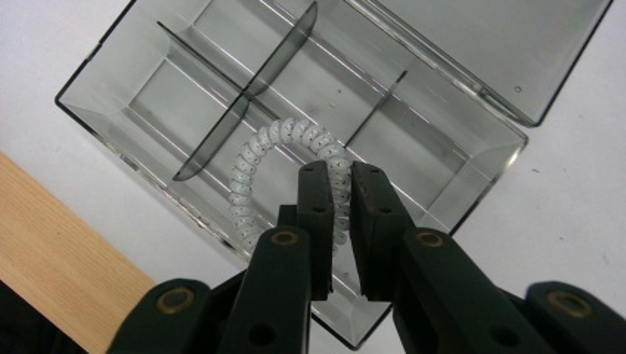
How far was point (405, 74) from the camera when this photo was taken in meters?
0.185

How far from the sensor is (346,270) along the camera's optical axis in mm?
185

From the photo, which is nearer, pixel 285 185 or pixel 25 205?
pixel 285 185

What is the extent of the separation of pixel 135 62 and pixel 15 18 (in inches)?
3.67

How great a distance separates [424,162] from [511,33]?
0.295 feet

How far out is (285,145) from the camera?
187mm

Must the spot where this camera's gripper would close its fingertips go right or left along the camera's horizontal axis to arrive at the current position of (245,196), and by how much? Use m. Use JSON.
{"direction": "left", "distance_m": 0.032}

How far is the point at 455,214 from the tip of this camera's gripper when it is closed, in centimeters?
6.9

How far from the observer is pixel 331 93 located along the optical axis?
0.611 ft

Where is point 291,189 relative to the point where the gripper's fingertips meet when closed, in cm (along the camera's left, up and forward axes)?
(2.1, -0.1, 7.4)

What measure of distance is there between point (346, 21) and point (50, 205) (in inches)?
8.98

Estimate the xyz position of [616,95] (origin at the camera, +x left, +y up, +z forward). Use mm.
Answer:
(-171, 46, 180)

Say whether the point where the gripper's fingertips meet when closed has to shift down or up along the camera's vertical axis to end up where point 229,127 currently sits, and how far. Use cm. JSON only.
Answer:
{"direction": "up", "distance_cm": 3.5}

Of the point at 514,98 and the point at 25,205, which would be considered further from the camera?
the point at 25,205

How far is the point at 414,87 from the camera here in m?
0.185

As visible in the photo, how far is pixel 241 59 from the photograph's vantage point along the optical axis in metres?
0.189

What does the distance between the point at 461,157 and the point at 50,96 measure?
0.814 feet

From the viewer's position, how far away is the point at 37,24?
195 millimetres

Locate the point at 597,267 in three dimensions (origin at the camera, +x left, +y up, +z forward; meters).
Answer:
(-0.161, -0.051, 0.180)

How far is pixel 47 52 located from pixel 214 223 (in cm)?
14.7

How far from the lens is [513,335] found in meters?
0.046

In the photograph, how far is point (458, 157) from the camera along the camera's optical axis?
18.3 centimetres

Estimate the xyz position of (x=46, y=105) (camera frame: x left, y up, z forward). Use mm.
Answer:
(162, 44, 195)

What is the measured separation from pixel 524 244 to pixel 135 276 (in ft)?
0.798
